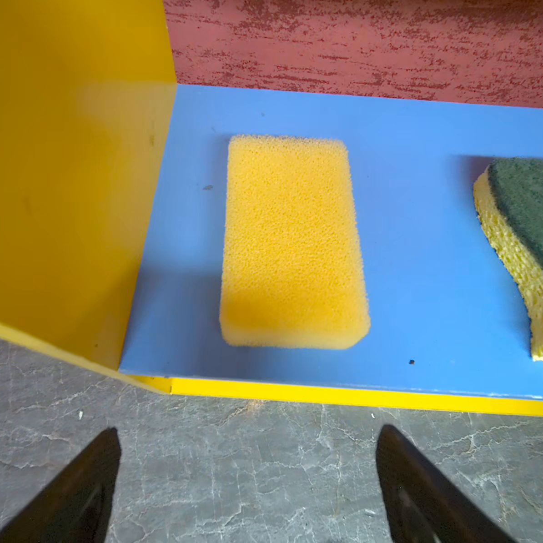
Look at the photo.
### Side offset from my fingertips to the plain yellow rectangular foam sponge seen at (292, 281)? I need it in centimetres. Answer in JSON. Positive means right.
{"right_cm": 2.1}

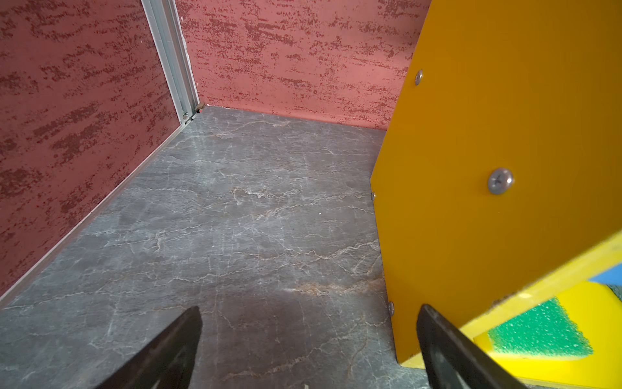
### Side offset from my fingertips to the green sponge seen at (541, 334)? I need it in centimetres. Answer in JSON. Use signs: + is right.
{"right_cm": 16.8}

